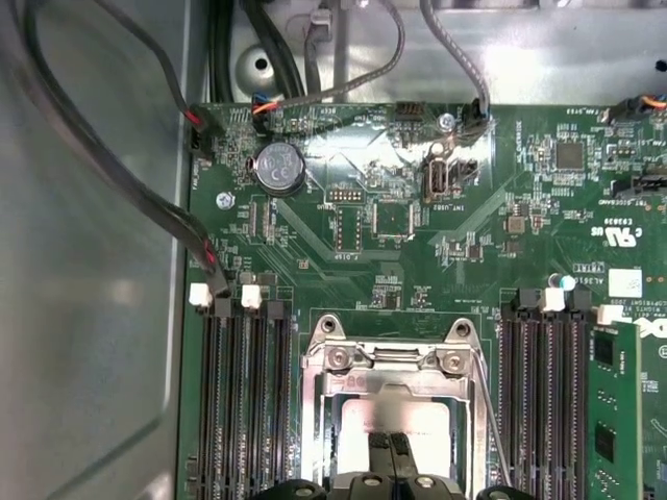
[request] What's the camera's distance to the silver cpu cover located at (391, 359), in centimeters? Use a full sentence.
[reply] Measured from the camera, the silver cpu cover located at (391, 359) is 16.7 cm away.
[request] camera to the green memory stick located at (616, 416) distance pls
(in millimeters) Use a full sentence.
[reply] The camera sees the green memory stick located at (616, 416) at a depth of 146 mm.
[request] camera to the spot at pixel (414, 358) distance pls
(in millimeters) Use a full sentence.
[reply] The estimated depth of the spot at pixel (414, 358) from the camera is 166 mm.
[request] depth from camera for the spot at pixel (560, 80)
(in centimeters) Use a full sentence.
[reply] The range from the camera to the spot at pixel (560, 80) is 18.9 cm.
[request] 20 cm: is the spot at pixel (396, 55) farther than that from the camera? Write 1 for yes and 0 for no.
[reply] 0
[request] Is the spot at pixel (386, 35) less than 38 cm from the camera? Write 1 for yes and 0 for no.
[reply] 1
